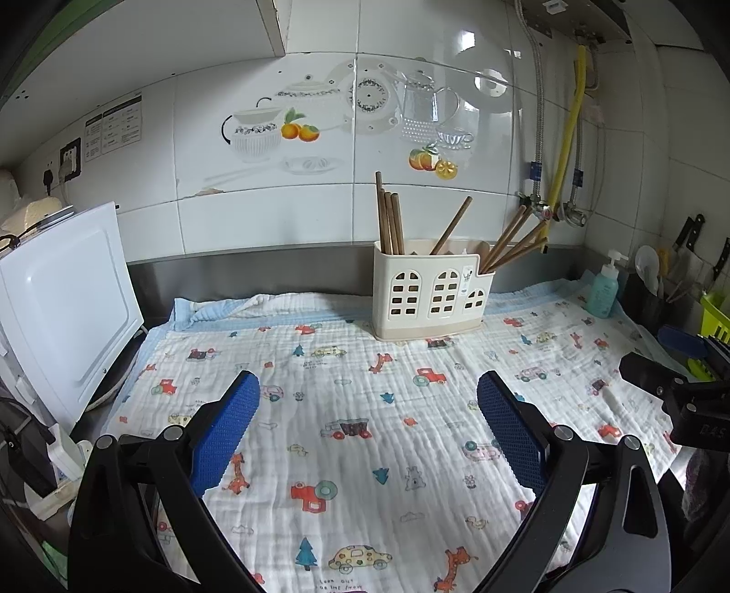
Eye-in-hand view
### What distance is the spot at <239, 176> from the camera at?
41.8 centimetres.

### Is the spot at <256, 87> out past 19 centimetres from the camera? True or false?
true

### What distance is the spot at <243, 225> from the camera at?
Depth: 45.9 centimetres.

